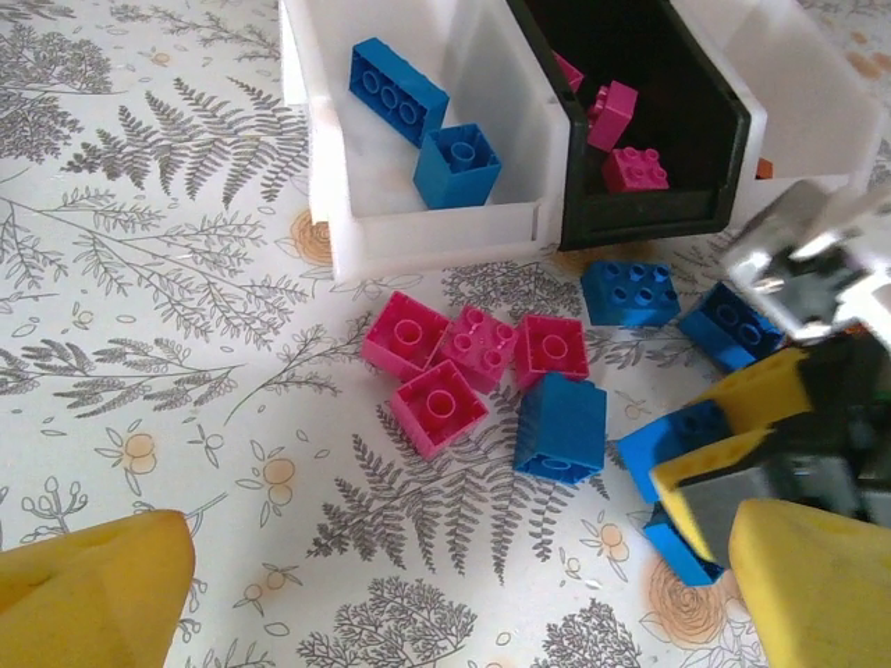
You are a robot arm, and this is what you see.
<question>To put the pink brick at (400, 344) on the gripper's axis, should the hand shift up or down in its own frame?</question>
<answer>Go down.</answer>
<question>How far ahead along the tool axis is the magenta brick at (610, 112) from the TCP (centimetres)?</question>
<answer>I'd say 31.1 centimetres.</answer>
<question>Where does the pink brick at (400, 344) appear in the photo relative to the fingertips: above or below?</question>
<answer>In the photo, the pink brick at (400, 344) is above the fingertips.</answer>
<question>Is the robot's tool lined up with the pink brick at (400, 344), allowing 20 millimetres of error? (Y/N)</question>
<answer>N</answer>
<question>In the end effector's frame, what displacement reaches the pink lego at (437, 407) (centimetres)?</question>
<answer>You'd move 0.8 centimetres left, 6.5 centimetres down and 13.8 centimetres forward.</answer>
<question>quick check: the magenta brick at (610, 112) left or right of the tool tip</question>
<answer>Right, I think.</answer>
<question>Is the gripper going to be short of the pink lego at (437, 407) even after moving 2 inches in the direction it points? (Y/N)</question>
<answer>Y</answer>
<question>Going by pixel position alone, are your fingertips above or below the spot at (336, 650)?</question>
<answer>In the 2D image, the fingertips are above the spot at (336, 650).</answer>
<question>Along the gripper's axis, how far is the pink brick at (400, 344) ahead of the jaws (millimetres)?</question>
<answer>Approx. 155 millimetres.</answer>
